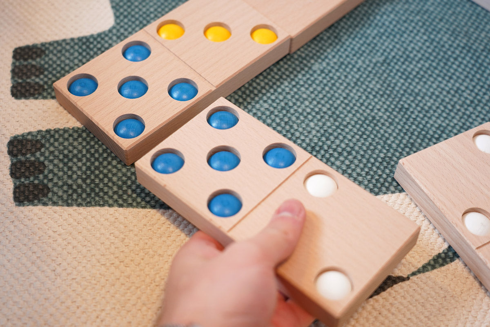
The large wooden domino at x=140, y=107 has a width of 7.9 centimetres.
In camera coordinates, the large wooden domino at x=140, y=107 has a depth of 48.9 centimetres.
